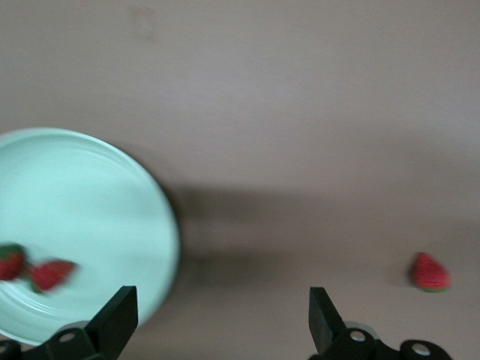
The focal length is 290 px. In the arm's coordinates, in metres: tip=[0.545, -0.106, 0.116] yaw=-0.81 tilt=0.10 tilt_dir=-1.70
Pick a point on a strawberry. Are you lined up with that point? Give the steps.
Strawberry: at (430, 271)
Spot straight below the gripper: (224, 226)
Gap right in the picture ≈ 0.206 m
Gap up in the picture ≈ -0.049 m
Picture right, in the arm's axes = (cos(yaw), sin(yaw)) = (cos(-0.81), sin(-0.81)) = (0.689, -0.724)
Picture up, in the arm's axes = (-sin(yaw), cos(yaw)) = (0.724, 0.689)
Move = gap right × picture right + gap up × picture up = 0.206 × (0.689, -0.724) + (-0.049) × (0.724, 0.689) = (0.106, -0.183) m
Target = tip + move = (0.545, -0.106) + (0.106, -0.183) = (0.651, -0.289) m
Length of the move = √(0.106² + (-0.183)²) = 0.211 m
Lined up (within 0.02 m)? 0.211 ≥ 0.02, so no
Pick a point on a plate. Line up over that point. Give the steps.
Plate: at (82, 210)
Spot straight below the gripper: (224, 226)
Gap right in the picture ≈ -0.133 m
Gap up in the picture ≈ 0.021 m
Picture right, in the arm's axes = (cos(yaw), sin(yaw)) = (cos(-0.81), sin(-0.81)) = (0.689, -0.724)
Picture up, in the arm's axes = (-sin(yaw), cos(yaw)) = (0.724, 0.689)
Move = gap right × picture right + gap up × picture up = -0.133 × (0.689, -0.724) + 0.021 × (0.724, 0.689) = (-0.076, 0.111) m
Target = tip + move = (0.545, -0.106) + (-0.076, 0.111) = (0.469, 0.005) m
Length of the move = √((-0.076)² + 0.111²) = 0.135 m
Lined up already (within 0.02 m)? 0.135 ≥ 0.02, so no
